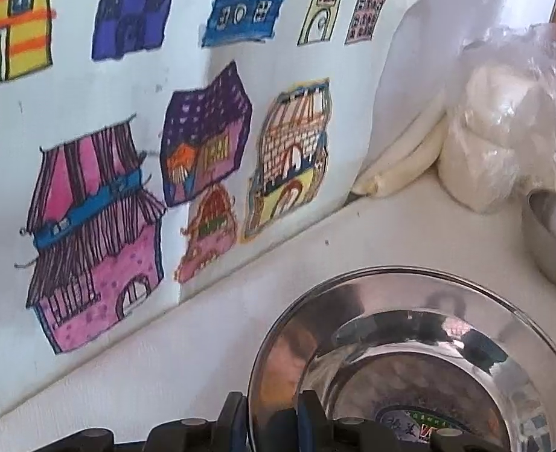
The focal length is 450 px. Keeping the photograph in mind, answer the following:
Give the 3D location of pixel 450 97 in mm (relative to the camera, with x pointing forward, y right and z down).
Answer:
(413, 169, -131)

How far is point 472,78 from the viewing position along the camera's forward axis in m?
0.385

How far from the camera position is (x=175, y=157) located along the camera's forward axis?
0.208 meters

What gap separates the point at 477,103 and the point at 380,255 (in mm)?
180

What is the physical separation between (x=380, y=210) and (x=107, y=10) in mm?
284

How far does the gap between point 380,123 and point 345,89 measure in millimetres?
80

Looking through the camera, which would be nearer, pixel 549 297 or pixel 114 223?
pixel 114 223

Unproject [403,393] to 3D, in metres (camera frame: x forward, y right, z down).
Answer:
(0.183, 0.056, 0.072)

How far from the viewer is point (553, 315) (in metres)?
0.319

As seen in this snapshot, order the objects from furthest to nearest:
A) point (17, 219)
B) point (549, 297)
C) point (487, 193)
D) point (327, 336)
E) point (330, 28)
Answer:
point (487, 193)
point (549, 297)
point (330, 28)
point (327, 336)
point (17, 219)

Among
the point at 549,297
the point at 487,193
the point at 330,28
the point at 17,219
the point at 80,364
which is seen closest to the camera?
the point at 17,219

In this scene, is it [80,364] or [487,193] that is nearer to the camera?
[80,364]

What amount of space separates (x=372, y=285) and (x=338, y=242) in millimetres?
129

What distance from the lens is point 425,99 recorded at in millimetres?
424

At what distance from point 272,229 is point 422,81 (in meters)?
0.222

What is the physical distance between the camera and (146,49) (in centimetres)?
16.5

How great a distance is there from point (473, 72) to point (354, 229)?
0.205m

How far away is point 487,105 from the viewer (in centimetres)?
37.1

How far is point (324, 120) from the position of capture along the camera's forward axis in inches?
12.00

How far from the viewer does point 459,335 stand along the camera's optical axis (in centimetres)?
19.8

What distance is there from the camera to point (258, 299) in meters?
0.270

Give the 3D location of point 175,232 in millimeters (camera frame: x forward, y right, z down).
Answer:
(235, -54, 3)
